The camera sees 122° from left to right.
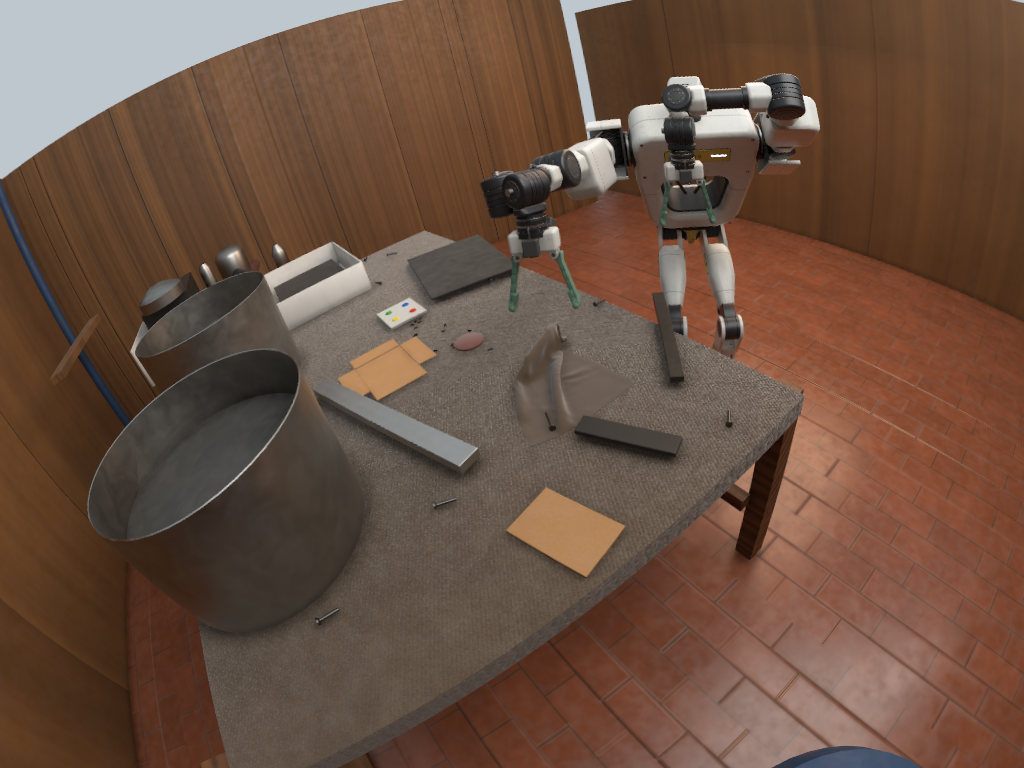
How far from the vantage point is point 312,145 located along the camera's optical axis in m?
3.03

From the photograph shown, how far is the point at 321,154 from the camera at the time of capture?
10.151ft

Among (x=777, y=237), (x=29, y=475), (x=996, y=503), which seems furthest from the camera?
(x=777, y=237)

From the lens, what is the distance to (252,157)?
2.82 meters

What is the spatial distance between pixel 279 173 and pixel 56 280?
187.8 centimetres

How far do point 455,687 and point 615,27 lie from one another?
4875mm

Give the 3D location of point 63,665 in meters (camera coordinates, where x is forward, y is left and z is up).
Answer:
(1.041, 1.729, -1.085)

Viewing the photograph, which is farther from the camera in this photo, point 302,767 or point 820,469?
point 820,469

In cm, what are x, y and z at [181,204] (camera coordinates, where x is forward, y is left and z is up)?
(266.2, 231.8, 125.9)

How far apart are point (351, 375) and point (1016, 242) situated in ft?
12.28

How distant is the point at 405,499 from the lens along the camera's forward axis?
38.06 inches

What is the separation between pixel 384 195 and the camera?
3.51 meters

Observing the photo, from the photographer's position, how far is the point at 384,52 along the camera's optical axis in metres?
2.97

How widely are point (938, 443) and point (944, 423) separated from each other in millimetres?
155

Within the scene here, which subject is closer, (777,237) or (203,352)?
(203,352)

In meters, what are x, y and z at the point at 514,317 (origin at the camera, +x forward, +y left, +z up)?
(1.469, -0.008, 0.204)

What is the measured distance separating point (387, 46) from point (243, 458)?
11.315 ft

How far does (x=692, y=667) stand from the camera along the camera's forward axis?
1.21m

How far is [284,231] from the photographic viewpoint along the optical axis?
3194 millimetres

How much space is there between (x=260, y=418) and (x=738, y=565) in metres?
1.51

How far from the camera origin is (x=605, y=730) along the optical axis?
1117 millimetres

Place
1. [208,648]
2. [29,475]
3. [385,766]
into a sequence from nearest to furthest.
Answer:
[208,648] < [385,766] < [29,475]

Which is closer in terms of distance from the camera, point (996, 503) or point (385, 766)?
point (385, 766)
